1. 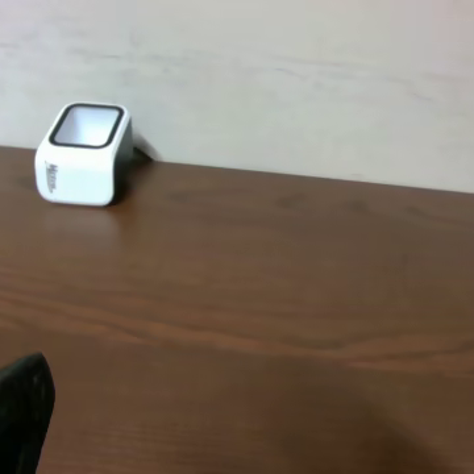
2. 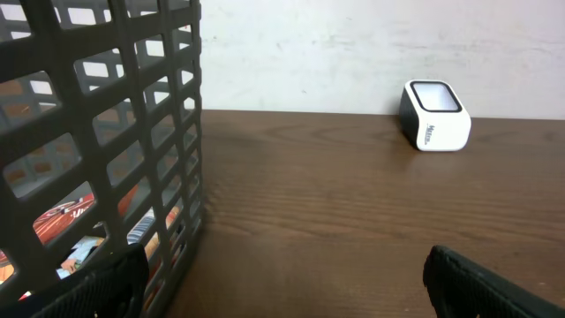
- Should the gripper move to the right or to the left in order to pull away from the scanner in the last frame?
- Left
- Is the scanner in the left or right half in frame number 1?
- Left
